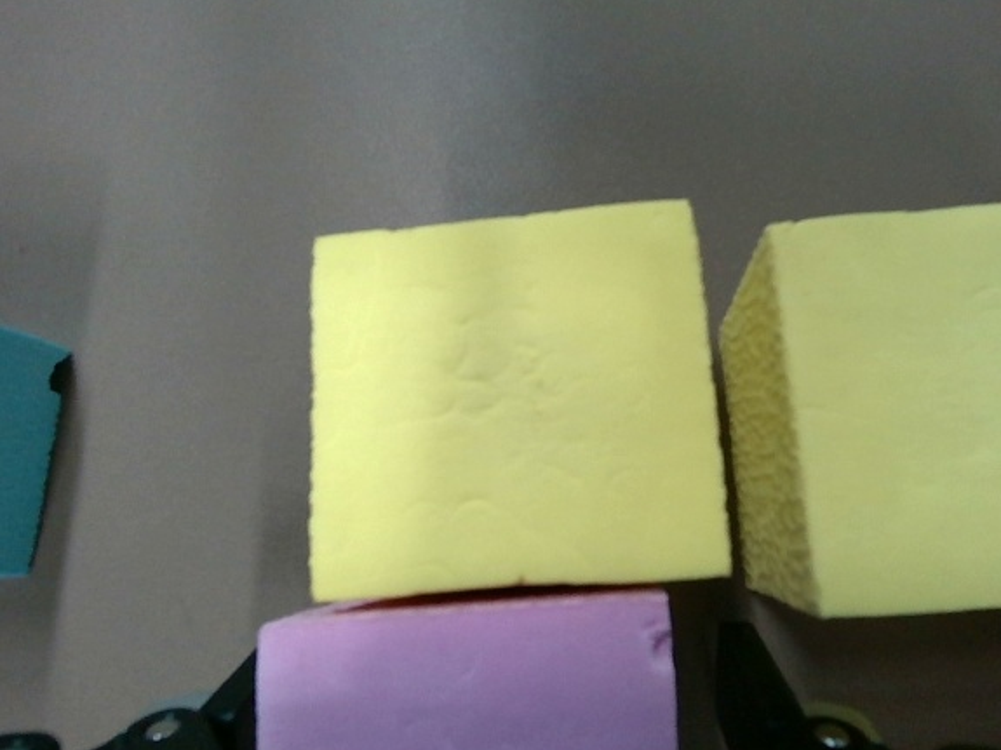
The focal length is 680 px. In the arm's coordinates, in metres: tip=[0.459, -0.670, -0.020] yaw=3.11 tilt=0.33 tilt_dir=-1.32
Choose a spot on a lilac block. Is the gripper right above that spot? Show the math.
Lilac block: pixel (467, 696)
Where the gripper would land: (520, 655)
Offset right in the picture ≈ 0.004 m
Offset up in the picture ≈ 0.004 m
Picture right, in the arm's axes = (cos(yaw), sin(yaw)) = (cos(3.11), sin(3.11)) = (-1.000, 0.032)
Picture up, in the arm's axes = (-sin(yaw), cos(yaw)) = (-0.032, -1.000)
Move = offset right * picture right + offset up * picture up = 0.004 * (-1.000, 0.032) + 0.004 * (-0.032, -1.000) = (-0.004, -0.004) m
Goal = tip + move = (0.459, -0.670) + (-0.004, -0.004) = (0.455, -0.674) m
Length of the move = sqrt((-0.004)^2 + (-0.004)^2) = 0.006 m
Lined up (within 0.02 m)? 0.006 < 0.02, so yes
